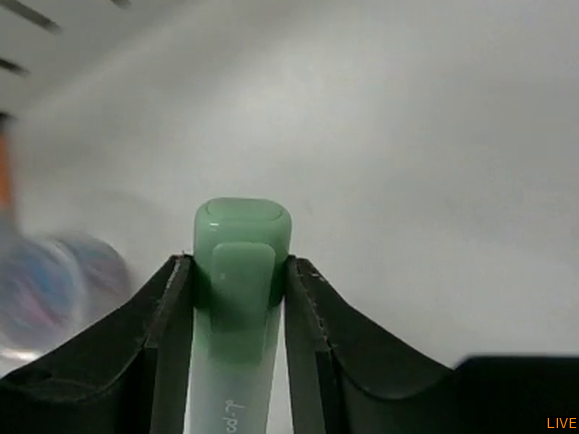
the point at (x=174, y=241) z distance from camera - 30.1cm
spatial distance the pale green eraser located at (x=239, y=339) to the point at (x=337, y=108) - 16.8cm
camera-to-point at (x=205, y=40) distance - 30.2cm
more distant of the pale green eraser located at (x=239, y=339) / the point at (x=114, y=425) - The pale green eraser located at (x=239, y=339)
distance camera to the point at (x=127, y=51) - 29.2cm
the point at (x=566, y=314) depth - 26.8cm
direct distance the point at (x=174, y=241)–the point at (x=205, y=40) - 10.9cm
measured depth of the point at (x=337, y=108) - 28.8cm
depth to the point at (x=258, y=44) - 29.7cm
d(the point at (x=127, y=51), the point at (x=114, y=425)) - 26.6cm
